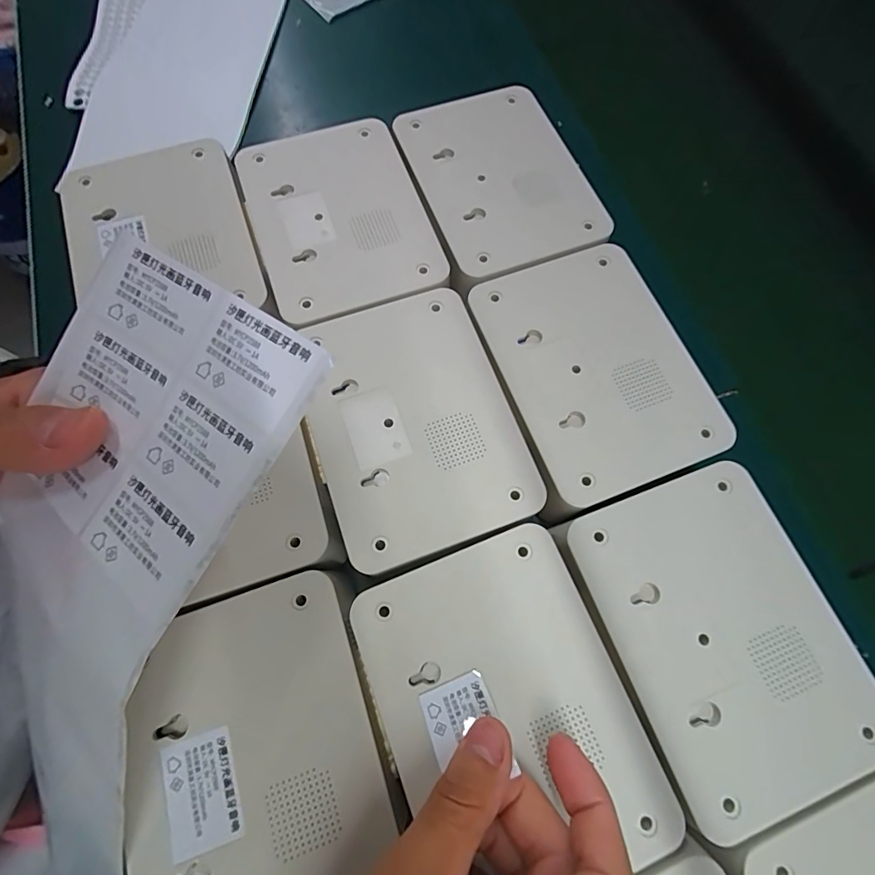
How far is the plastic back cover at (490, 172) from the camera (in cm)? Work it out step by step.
Edges: (465, 97), (544, 261)
Physical span ~ 11.6 cm
Span in pixels = sqrt((544 - 465)**2 + (261 - 97)**2) = 182 px
Focal length ~ 440 px
Depth = focal length * physical span / span in pixels = 440 * 11.6 / 182 = 28.0 cm
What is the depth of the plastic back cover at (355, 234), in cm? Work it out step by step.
Edges: (310, 132), (363, 309)
Physical span ~ 11.4 cm
Span in pixels = sqrt((363 - 310)**2 + (309 - 132)**2) = 185 px
Depth = focal length * physical span / span in pixels = 440 * 11.4 / 185 = 27.1 cm
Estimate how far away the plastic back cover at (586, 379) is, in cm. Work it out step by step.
Edges: (555, 258), (644, 485)
Physical span ~ 13.4 cm
Span in pixels = sqrt((644 - 555)**2 + (485 - 258)**2) = 244 px
Depth = focal length * physical span / span in pixels = 440 * 13.4 / 244 = 24.2 cm
